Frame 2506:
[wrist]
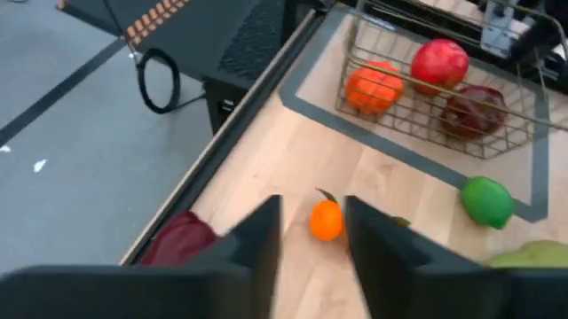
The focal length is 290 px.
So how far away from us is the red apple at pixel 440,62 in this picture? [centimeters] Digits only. 42.2
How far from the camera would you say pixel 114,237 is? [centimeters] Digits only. 110.3
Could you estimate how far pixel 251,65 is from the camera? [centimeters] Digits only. 82.9
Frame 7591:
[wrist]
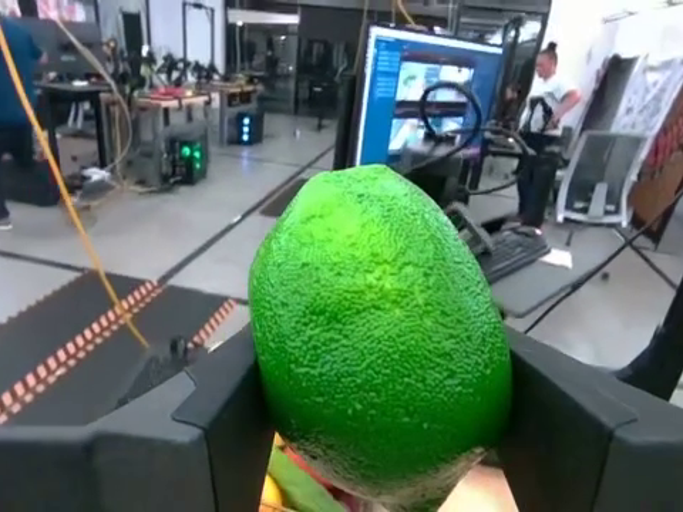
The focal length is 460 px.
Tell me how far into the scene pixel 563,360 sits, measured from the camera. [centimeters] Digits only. 8.0
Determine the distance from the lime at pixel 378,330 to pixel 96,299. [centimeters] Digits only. 293.4
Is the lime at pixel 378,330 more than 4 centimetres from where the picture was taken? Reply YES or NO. YES
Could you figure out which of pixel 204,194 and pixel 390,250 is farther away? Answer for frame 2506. pixel 204,194
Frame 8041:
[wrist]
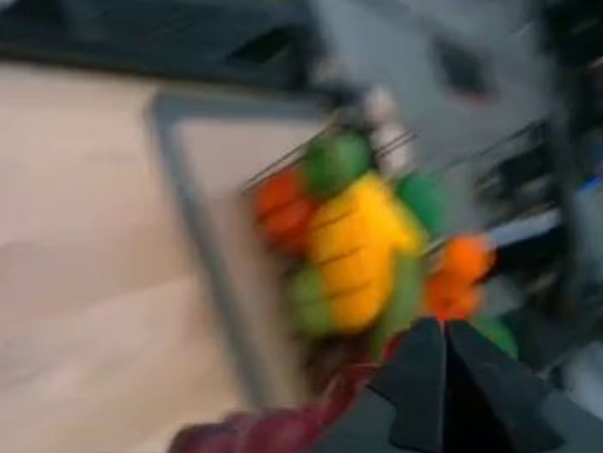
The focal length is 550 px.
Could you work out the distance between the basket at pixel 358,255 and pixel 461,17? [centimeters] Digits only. 452.7
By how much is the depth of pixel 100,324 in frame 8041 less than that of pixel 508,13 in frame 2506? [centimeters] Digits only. 19.9
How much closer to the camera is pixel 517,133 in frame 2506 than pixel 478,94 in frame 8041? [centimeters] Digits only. 384.1
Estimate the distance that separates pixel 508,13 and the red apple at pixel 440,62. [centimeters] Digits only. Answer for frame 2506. 30.0
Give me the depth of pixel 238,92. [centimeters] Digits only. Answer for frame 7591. 565.2
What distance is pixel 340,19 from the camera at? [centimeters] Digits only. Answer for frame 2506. 53.7
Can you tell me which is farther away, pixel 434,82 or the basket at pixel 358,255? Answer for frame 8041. pixel 434,82
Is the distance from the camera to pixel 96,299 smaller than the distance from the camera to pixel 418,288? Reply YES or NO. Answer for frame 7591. NO
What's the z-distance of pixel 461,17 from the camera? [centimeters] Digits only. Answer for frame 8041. 442.6
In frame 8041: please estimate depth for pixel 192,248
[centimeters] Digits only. 44.7
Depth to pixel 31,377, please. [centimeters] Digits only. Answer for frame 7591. 198.4
